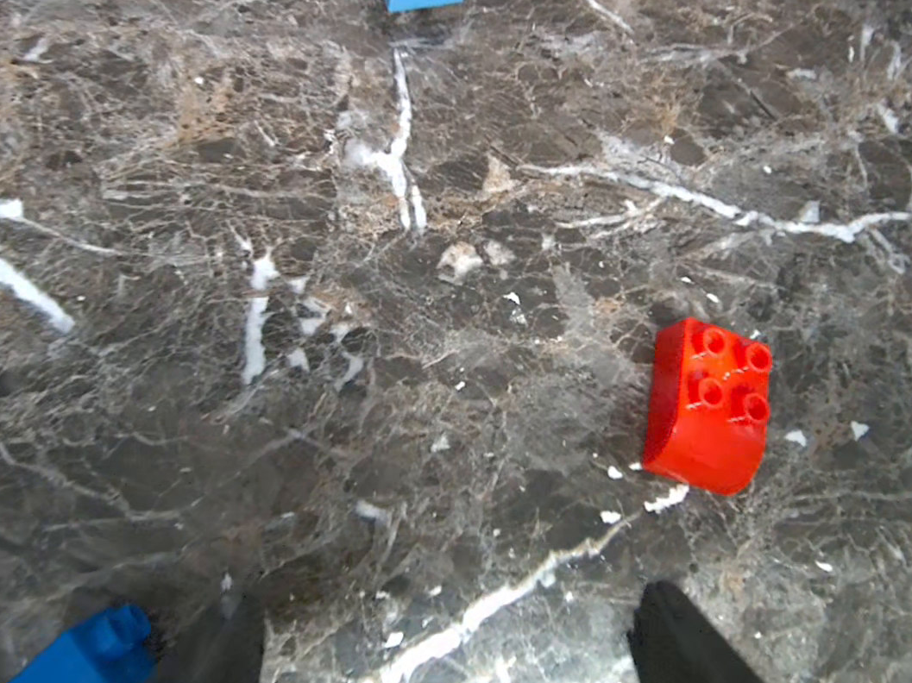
Q: how far left right up down to get on the dark blue lego brick seen at (78,681)
In inches, please. Tell me briefly.
A: 3.0 inches left and 1.6 inches down, then it's aligned.
Q: Side of the small red four-stud plastic brick seen at (710,376) with respect to the end effector: left or right? Tell me briefly.
A: It's right for the small red four-stud plastic brick seen at (710,376).
Q: How far must I push the gripper forward so the fingertips line up with the small red four-stud plastic brick seen at (710,376)? In inches, please. Tell me briefly.
A: About 3.7 inches, forward only.
